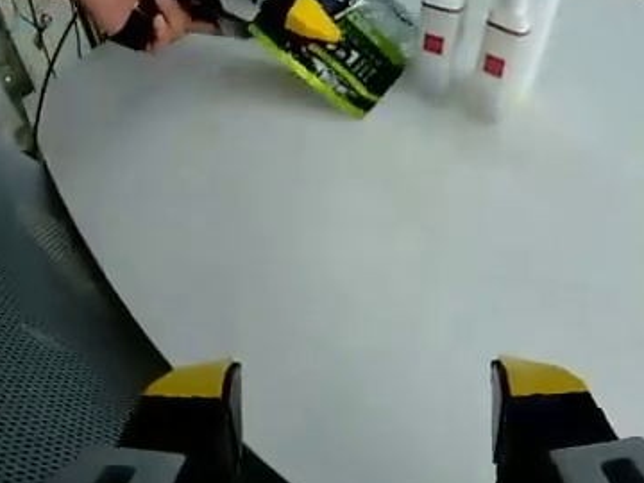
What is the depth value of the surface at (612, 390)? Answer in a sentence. I'd say 5.7 in.
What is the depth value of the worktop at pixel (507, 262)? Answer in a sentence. I'd say 7.6 in.
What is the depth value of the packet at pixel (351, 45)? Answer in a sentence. I'd say 10.7 in.
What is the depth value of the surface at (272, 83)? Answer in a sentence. I'd say 11.7 in.
